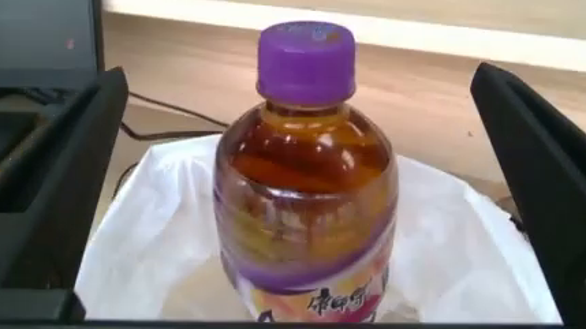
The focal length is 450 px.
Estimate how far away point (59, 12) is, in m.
0.355
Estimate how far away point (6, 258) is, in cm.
6.7
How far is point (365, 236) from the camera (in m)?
0.137
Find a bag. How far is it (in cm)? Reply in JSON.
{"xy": [163, 221], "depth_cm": 22.9}
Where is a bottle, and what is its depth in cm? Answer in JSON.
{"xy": [305, 193], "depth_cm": 13.1}
